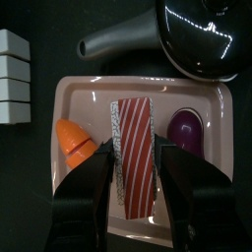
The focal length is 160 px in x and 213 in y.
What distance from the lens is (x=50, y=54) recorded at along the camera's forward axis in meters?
0.221

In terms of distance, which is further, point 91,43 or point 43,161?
point 43,161

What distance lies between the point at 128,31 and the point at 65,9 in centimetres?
11.9

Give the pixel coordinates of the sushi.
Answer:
(137, 154)

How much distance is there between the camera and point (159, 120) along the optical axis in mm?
177

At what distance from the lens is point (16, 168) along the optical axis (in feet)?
0.812

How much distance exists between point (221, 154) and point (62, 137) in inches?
6.75

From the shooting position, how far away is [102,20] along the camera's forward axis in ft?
0.649

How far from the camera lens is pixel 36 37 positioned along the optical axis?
226 mm

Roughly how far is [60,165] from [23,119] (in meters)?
0.080

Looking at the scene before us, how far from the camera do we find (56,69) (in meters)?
0.219

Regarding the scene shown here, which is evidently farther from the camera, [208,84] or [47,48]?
[47,48]

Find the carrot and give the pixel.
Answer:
(75,140)

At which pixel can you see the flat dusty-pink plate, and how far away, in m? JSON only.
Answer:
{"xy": [89, 98], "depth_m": 0.202}

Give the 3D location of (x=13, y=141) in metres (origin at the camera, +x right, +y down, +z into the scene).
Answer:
(-0.184, 0.019, 0.247)

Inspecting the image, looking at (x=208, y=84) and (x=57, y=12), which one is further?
(x=57, y=12)

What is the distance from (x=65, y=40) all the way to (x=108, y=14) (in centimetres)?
6.8

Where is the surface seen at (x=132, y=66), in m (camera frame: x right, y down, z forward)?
(0.007, -0.054, 0.190)

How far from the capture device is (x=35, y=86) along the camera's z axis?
0.759 ft

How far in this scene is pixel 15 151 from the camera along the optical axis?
0.247m
